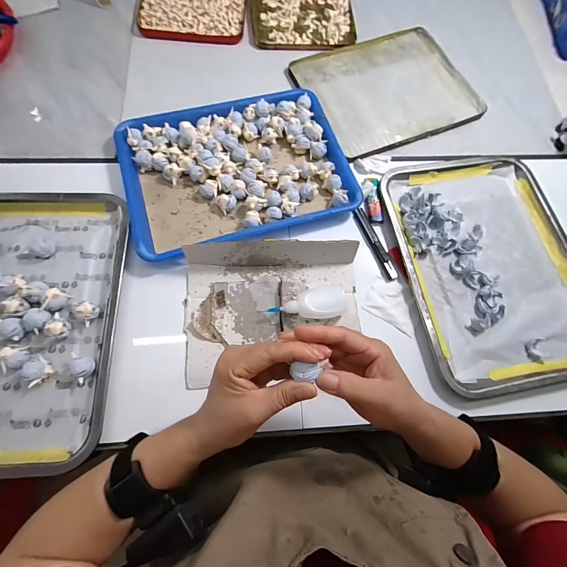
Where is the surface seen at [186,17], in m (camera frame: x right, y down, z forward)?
(-0.179, -0.492, 0.546)

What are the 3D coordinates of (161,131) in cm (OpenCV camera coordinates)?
(-18.7, -23.4, 45.4)

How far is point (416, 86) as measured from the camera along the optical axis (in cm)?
53.5

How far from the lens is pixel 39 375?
344mm

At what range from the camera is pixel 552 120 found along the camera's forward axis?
51.0 centimetres

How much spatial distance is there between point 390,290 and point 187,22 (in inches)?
23.89

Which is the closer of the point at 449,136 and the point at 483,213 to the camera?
the point at 483,213

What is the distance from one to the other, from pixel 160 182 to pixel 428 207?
0.41m

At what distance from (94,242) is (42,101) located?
279 mm

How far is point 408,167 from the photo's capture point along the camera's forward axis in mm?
469

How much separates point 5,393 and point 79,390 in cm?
8.5

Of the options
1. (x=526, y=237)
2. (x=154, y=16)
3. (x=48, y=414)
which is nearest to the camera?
(x=48, y=414)

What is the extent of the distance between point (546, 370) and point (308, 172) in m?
0.42

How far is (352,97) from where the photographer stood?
0.53 metres

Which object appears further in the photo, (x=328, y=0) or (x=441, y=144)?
(x=328, y=0)

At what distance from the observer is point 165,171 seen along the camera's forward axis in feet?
1.43

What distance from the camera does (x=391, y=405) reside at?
24.1 cm

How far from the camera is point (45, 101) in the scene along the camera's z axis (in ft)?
1.58

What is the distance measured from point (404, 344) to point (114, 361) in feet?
1.23

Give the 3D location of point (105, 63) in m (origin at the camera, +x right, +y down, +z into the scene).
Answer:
(-0.312, -0.386, 0.518)

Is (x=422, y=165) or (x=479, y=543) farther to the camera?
(x=422, y=165)

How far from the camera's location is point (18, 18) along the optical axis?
50.7 cm

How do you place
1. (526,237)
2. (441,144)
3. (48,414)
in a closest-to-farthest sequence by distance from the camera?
(48,414) < (526,237) < (441,144)
